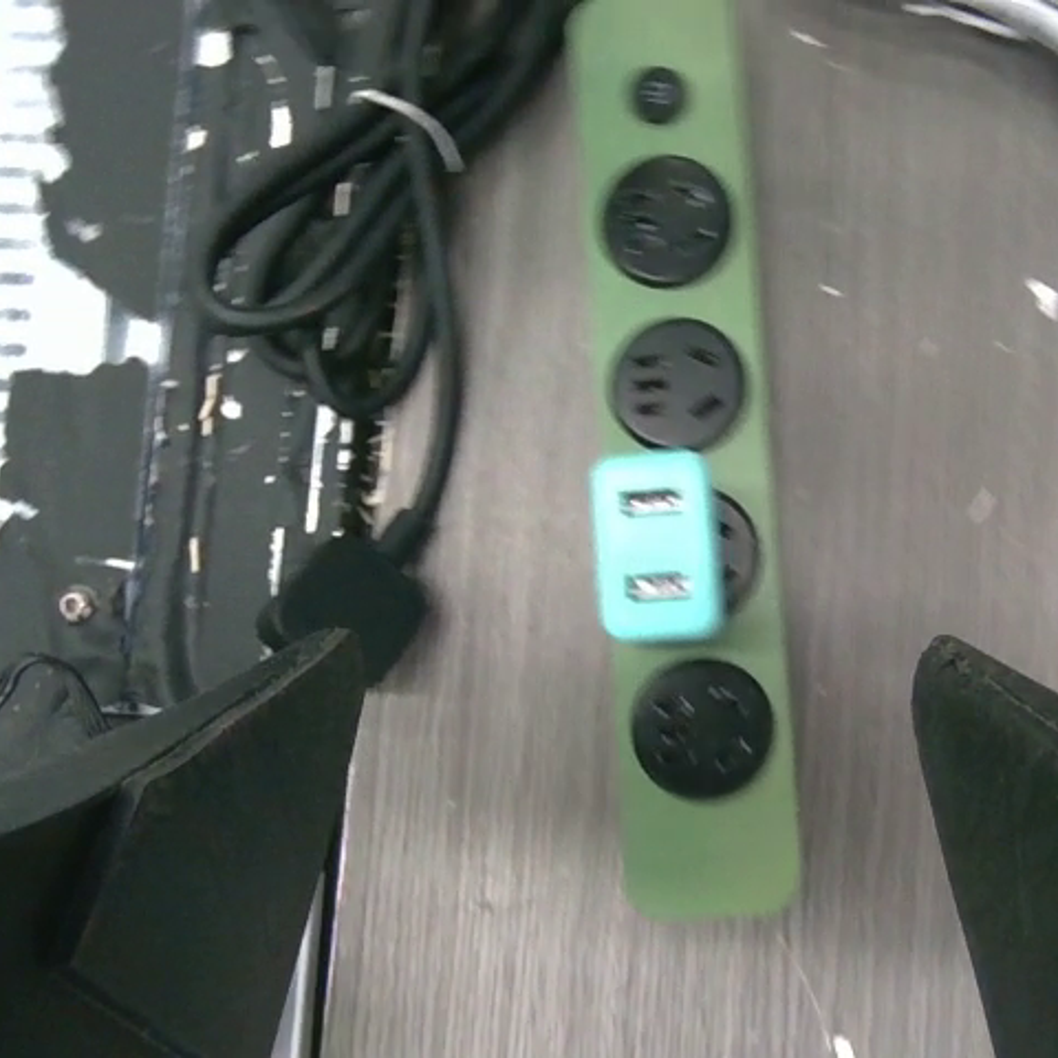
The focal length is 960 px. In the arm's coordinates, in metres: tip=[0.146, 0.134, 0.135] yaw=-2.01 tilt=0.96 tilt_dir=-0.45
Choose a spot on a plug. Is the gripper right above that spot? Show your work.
Plug: at (655, 545)
Where the gripper would land: (630, 648)
Error right in the image ~ 0.005 m
Error up in the image ~ 0.021 m
Image right, in the arm's axes = (cos(yaw), sin(yaw)) = (cos(-2.01), sin(-2.01)) = (-0.425, -0.905)
Image up, in the arm's axes = (-sin(yaw), cos(yaw)) = (0.905, -0.425)
Move = error right * image right + error up * image up = 0.005 * (-0.425, -0.905) + 0.021 * (0.905, -0.425) = (0.017, -0.013) m
Goal = tip + move = (0.146, 0.134) + (0.017, -0.013) = (0.163, 0.121) m
Distance to move = sqrt(0.017**2 + (-0.013)**2) = 0.021 m
Lined up (within 0.02 m)? 0.021 >= 0.02, so no
